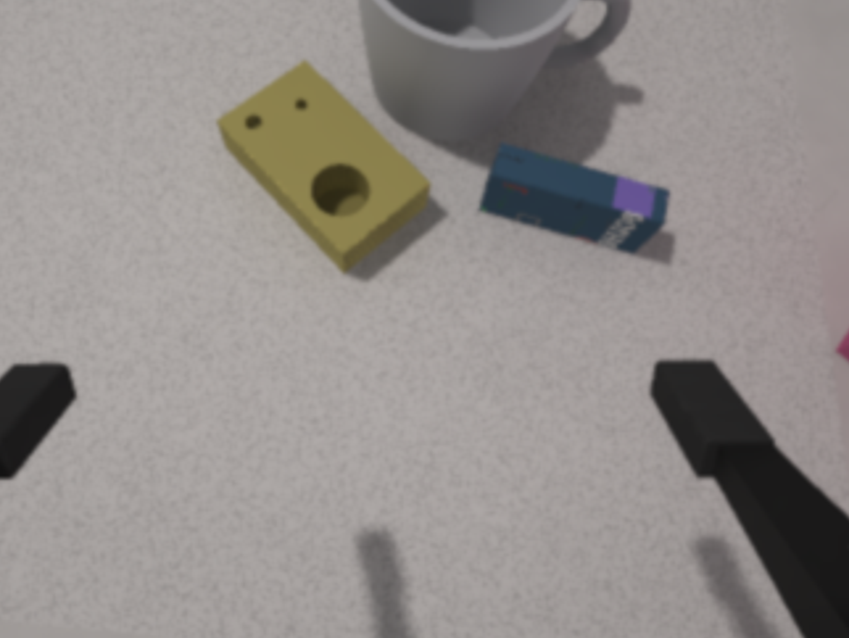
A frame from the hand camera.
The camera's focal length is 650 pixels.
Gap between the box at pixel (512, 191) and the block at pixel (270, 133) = 0.024 meters
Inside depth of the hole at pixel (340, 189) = 0.021 meters
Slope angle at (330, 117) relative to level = 0°
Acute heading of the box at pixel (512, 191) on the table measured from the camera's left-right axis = 15°
